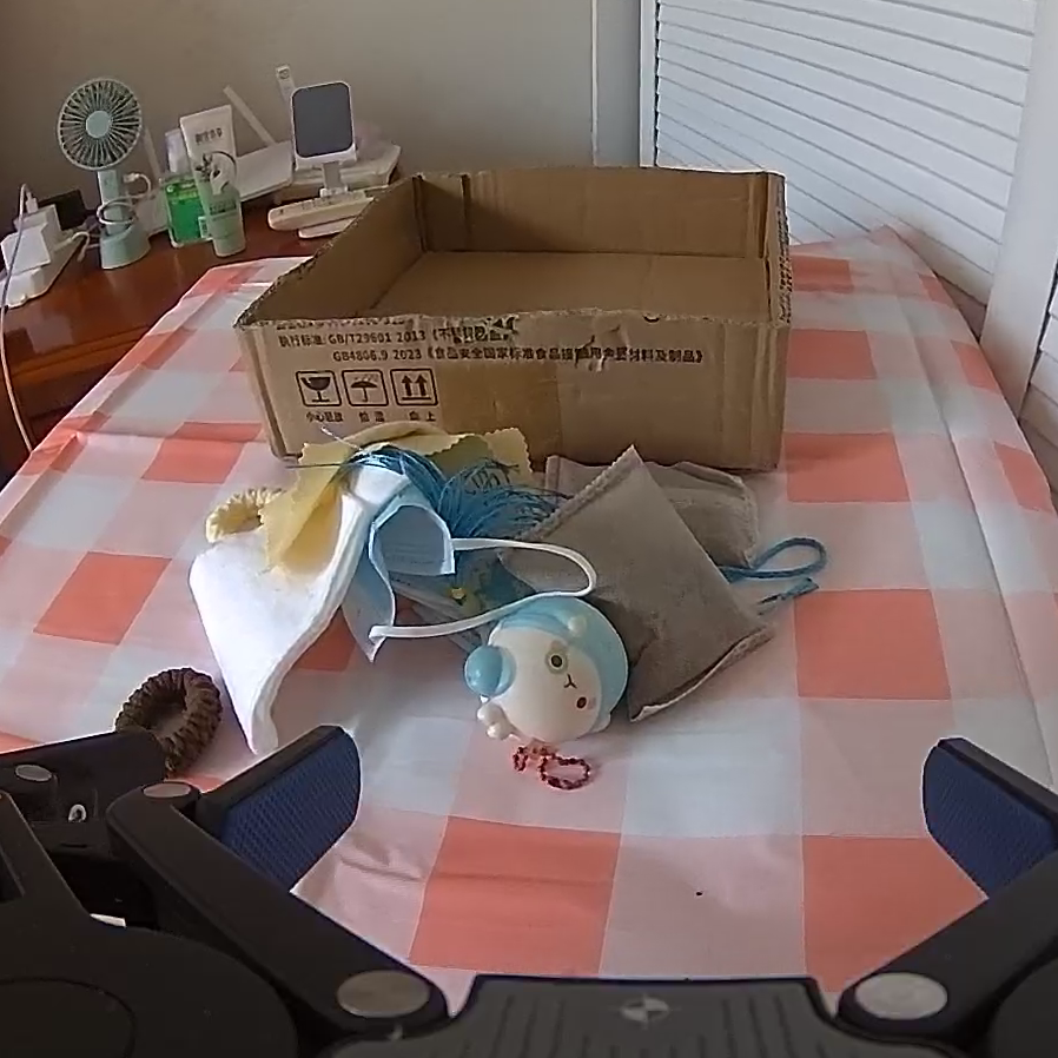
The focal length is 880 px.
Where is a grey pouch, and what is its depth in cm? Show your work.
Pixel: (670, 603)
Edges: (568, 502), (702, 681)
Span in pixels = √((702 − 568)² + (681 − 502)²) = 224 px
Physical span ≈ 7.6 cm
Distance from the camera = focal length × physical span ÷ span in pixels = 880 × 7.6 ÷ 224 = 29.9 cm
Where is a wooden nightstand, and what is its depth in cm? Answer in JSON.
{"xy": [68, 337], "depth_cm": 66.2}
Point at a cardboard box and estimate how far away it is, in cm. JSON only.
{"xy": [572, 322], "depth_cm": 34.6}
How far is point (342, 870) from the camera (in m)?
0.241
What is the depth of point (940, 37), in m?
0.517
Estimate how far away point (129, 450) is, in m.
0.417
